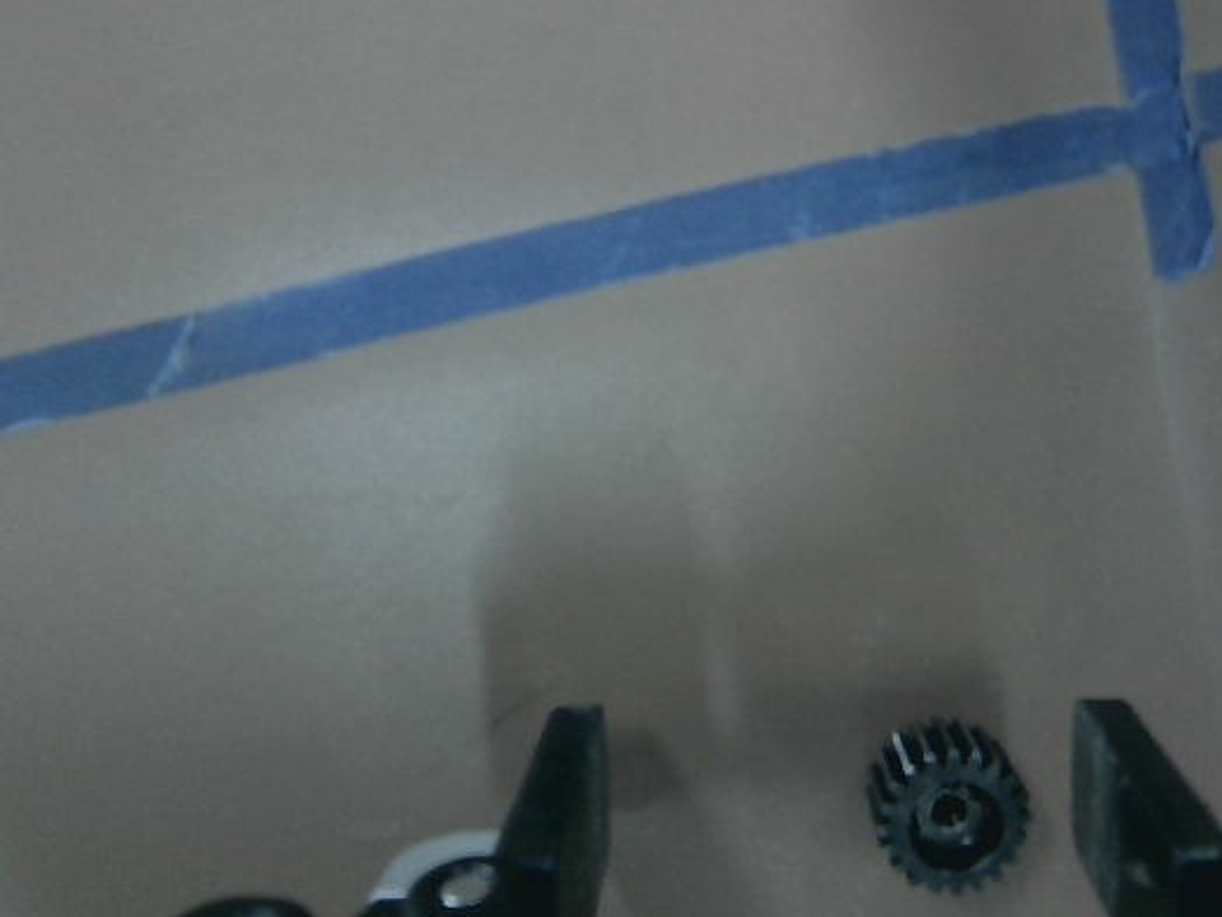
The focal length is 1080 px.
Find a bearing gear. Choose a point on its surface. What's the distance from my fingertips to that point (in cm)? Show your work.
Where the fingertips would meet: pixel (836, 751), depth ≈ 16.0 cm
Bearing gear: pixel (950, 803), depth ≈ 15.5 cm
Ahead = object depth − fingertip depth = 15.5 − 16.0 = -0.5 cm
Right of the fingertips ≈ 1.6 cm
Down from the fingertips ≈ 0.6 cm
Straight-line distance = √(ahead² + right² + down²) = √((-0.5)² + 1.6² + 0.6²) = 1.8 cm
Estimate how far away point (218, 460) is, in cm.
15.0
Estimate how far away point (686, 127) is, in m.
0.148
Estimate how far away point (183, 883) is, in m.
0.156
